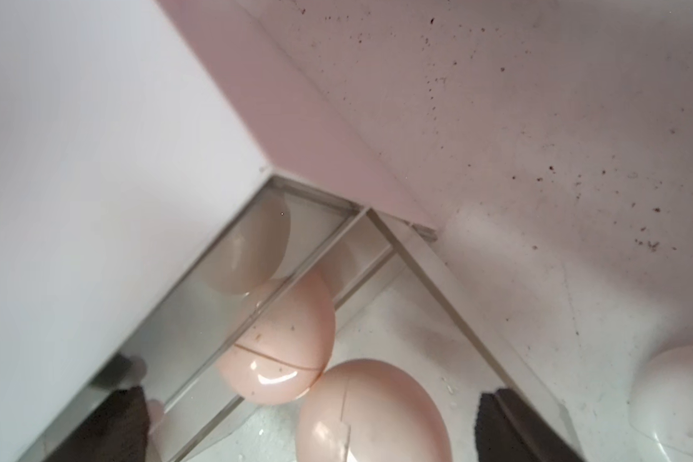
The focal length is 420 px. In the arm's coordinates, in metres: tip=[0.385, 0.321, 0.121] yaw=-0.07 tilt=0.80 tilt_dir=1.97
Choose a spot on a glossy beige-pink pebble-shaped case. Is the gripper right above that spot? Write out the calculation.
Glossy beige-pink pebble-shaped case: pixel (374, 451)
Spot straight below the gripper: (375, 381)
Gap right in the image ≈ 0.001 m
Gap up in the image ≈ -0.017 m
Image right, in the arm's axes = (cos(yaw), sin(yaw)) = (cos(-0.07), sin(-0.07)) = (0.998, -0.070)
Image up, in the arm's axes = (-sin(yaw), cos(yaw)) = (0.070, 0.998)
Move = gap right × image right + gap up × image up = 0.001 × (0.998, -0.070) + (-0.017) × (0.070, 0.998) = (0.000, -0.017) m
Goal = tip + move = (0.385, 0.321) + (0.000, -0.017) = (0.385, 0.304) m
Distance to move = √(0.000² + (-0.017)²) = 0.017 m
Lined up (within 0.02 m)? 0.017 < 0.02, so yes
